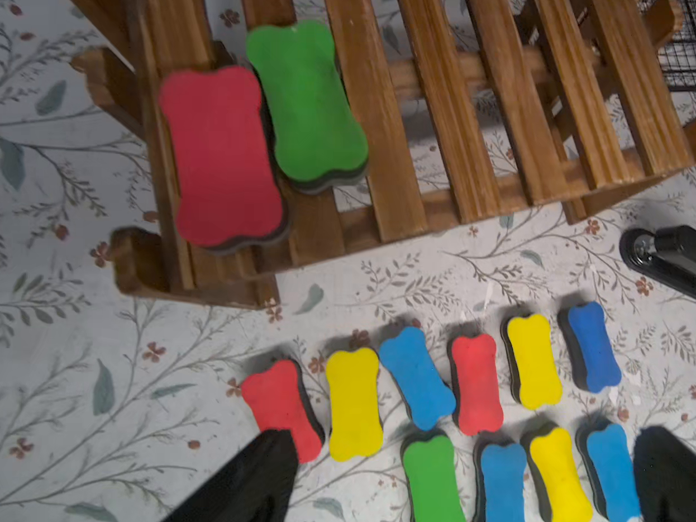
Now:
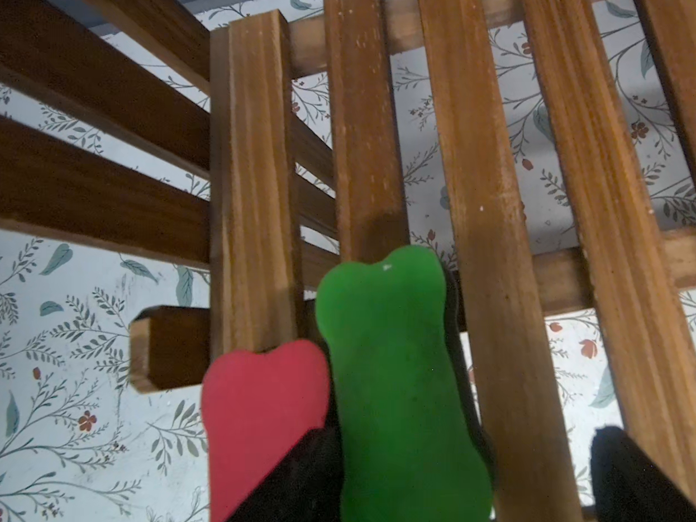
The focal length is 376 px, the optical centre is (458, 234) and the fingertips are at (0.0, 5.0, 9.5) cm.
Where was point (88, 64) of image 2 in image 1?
out of view
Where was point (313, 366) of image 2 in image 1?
[248, 81]
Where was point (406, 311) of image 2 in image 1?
[309, 54]
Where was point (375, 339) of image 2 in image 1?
[289, 67]
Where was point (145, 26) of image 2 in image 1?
out of view
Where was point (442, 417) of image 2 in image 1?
[336, 108]
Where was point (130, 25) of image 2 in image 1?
out of view
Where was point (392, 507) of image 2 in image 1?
[308, 151]
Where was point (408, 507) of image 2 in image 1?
[319, 152]
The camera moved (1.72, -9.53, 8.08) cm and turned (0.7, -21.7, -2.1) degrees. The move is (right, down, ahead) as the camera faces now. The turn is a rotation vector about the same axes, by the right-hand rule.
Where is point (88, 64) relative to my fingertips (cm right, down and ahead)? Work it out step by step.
Match in image 1: out of view, so can't triangulate
Estimated depth ≈ 10.5 cm
Right of the camera ≈ -10.4 cm
Down from the camera ≈ -4.5 cm
From the fingertips = (right, down, depth) − fingertips = (-10.4, -4.5, 10.5) − (0.0, 5.0, 9.5) = (-10.4, -9.5, 1.0) cm
Between the fingers? no
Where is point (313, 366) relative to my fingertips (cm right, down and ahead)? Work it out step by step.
Match in image 1: (248, 81)
Lens distortion: small, but non-square pixels can throw off triangulation
Estimated depth ≈ 10.4 cm
Right of the camera ≈ -4.0 cm
Down from the camera ≈ 3.4 cm
From the fingertips = (right, down, depth) − fingertips = (-4.0, 3.4, 10.4) − (0.0, 5.0, 9.5) = (-4.0, -1.6, 0.9) cm
Between the fingers? no
